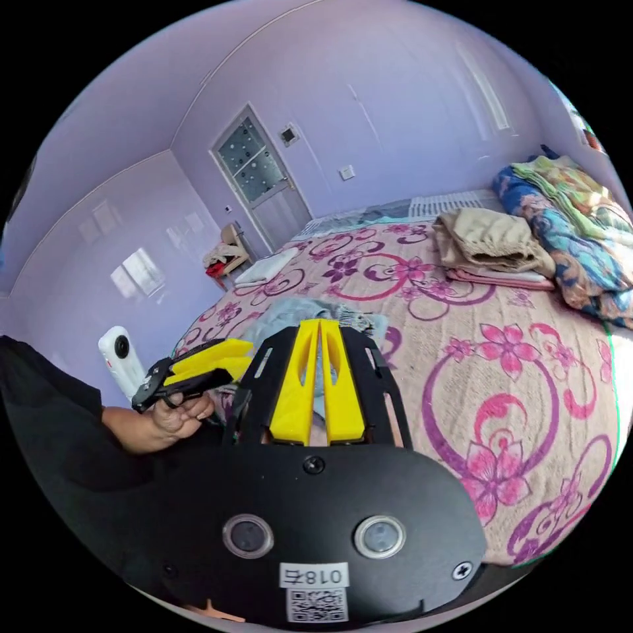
Determine whether the door is positioned at a distance of less than 1 metre from the camera. It may not be in the frame, in which case answer "none". -> no
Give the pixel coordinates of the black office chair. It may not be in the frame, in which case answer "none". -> none
Give a pixel on a chair, and its distance along the optical axis in metres. It may not be in the frame, in which case answer "none". -> column 231, row 236, 2.17 metres
